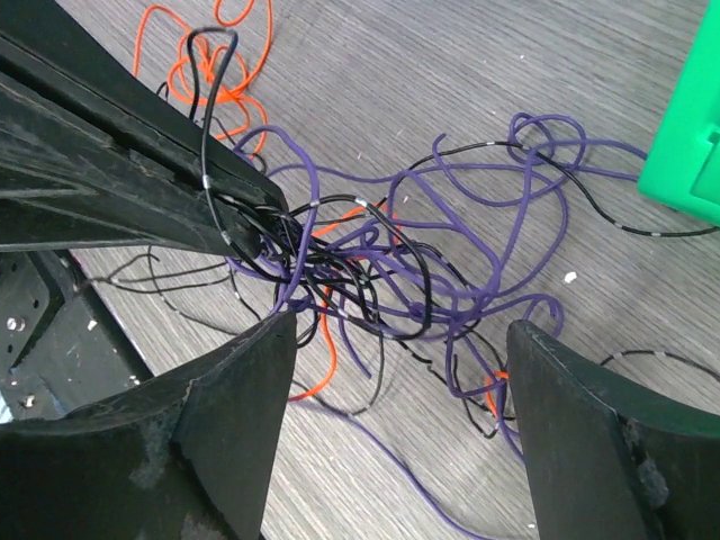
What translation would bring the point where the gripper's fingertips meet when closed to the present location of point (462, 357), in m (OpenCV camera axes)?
(0.031, 0.019, 0.052)

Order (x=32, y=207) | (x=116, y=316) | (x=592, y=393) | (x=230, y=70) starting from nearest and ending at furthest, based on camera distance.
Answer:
(x=592, y=393), (x=32, y=207), (x=230, y=70), (x=116, y=316)

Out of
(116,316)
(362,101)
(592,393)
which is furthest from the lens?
(116,316)

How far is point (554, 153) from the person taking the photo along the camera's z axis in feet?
0.621

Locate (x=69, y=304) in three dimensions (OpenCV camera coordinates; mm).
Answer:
(-192, 23, 342)

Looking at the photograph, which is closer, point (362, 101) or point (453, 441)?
point (453, 441)

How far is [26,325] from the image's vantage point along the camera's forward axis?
1.145ft

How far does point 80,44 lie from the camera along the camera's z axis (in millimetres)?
99

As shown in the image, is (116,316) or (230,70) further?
(116,316)

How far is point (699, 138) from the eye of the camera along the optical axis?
0.405ft

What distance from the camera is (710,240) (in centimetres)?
15.8

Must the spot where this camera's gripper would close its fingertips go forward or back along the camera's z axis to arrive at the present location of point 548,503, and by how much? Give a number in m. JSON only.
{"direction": "back", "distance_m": 0.046}

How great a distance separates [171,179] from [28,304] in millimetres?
306

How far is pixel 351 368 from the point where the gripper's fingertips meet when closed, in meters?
0.085

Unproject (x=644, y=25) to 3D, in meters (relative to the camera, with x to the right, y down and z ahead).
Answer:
(0.110, -0.095, 0.176)

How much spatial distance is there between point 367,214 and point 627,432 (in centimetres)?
17.4

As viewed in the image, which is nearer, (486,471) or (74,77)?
(74,77)

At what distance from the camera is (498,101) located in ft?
0.668

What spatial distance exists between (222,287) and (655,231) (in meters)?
0.213

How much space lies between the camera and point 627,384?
88mm

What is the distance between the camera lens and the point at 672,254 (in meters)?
0.164

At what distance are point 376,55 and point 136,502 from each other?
22.2 cm

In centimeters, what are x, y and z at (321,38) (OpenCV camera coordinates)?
(-2.0, -12.1, 25.8)

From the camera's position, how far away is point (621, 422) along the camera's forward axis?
2.71 inches

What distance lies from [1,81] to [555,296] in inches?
6.79

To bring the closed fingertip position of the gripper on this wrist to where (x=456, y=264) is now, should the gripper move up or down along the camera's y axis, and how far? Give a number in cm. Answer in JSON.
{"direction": "up", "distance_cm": 2.0}

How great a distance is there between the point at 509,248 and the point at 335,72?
0.426 feet
